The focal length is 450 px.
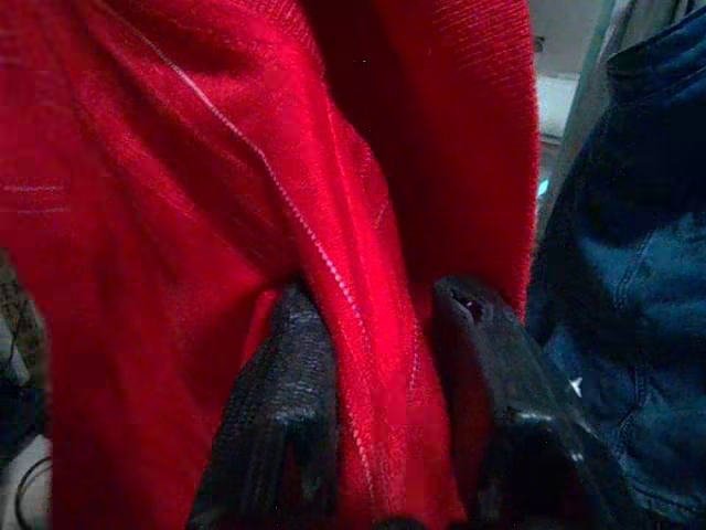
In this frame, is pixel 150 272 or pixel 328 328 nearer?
pixel 328 328

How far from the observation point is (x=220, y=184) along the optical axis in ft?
0.28

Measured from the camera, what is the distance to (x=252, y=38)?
0.07 m

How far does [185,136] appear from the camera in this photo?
0.270ft

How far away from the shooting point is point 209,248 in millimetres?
93

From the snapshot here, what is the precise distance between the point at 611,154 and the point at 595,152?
1.8cm

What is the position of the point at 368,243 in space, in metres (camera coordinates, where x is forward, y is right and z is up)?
(0.081, 0.002, 0.004)

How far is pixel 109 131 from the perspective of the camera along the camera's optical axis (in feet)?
0.30

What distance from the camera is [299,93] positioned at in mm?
77

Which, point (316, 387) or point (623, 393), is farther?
point (623, 393)

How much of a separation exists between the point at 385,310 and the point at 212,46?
54mm

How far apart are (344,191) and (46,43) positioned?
0.241 feet

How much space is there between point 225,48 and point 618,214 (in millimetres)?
345

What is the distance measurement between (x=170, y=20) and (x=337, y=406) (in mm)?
70

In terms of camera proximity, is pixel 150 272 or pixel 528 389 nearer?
pixel 528 389

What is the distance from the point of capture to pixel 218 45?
0.247 feet

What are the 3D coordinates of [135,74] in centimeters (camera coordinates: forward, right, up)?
(8.4, -4.2, 3.6)

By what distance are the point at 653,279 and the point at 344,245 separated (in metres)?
0.32

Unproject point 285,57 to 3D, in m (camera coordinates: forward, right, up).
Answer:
(0.076, -0.012, 0.035)

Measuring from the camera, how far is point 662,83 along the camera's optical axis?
0.27 metres

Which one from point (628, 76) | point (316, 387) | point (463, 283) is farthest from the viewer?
point (628, 76)

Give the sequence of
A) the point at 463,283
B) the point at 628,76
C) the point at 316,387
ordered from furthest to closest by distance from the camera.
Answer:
1. the point at 628,76
2. the point at 463,283
3. the point at 316,387

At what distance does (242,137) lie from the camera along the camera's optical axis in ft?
0.25
